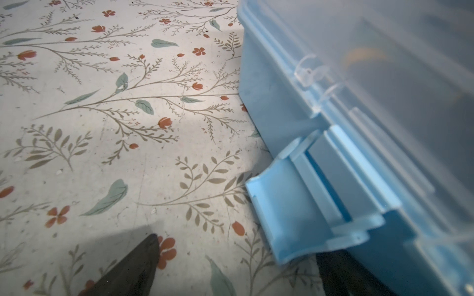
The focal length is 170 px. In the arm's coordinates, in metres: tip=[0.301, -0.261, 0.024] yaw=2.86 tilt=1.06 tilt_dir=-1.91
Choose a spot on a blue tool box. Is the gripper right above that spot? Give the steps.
Blue tool box: at (356, 87)
Where the gripper would land: (233, 246)
Offset right in the picture ~ 0.038 m
Offset up in the picture ~ 0.043 m
Picture right, in the arm's axes = (cos(yaw), sin(yaw)) = (cos(2.86), sin(2.86)) = (-0.961, 0.278)
Picture up, in the arm's axes = (-sin(yaw), cos(yaw)) = (-0.278, -0.961)
Move = offset right * picture right + offset up * picture up = 0.038 * (-0.961, 0.278) + 0.043 * (-0.278, -0.961) = (-0.048, -0.031) m
Goal = tip + move = (0.301, -0.261) + (-0.048, -0.031) = (0.253, -0.292) m
Distance to move = sqrt((-0.048)**2 + (-0.031)**2) = 0.057 m
Lined up (within 0.02 m)? 0.057 >= 0.02, so no
